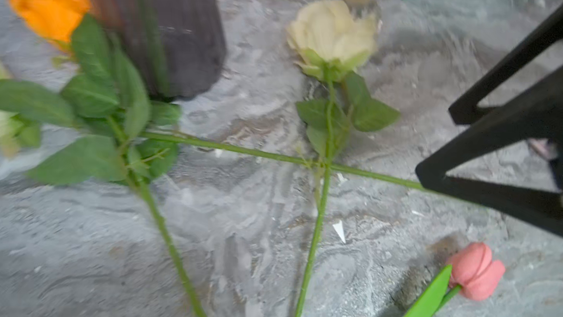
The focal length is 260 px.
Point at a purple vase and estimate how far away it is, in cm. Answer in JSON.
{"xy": [153, 2], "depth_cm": 17.3}
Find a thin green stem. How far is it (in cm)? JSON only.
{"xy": [145, 195], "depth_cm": 21.5}
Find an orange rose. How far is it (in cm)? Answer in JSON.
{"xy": [50, 0], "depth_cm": 20.3}
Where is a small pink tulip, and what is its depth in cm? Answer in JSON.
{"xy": [477, 272], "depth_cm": 21.0}
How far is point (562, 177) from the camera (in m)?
0.091
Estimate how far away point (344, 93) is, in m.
0.263
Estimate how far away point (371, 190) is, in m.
0.254
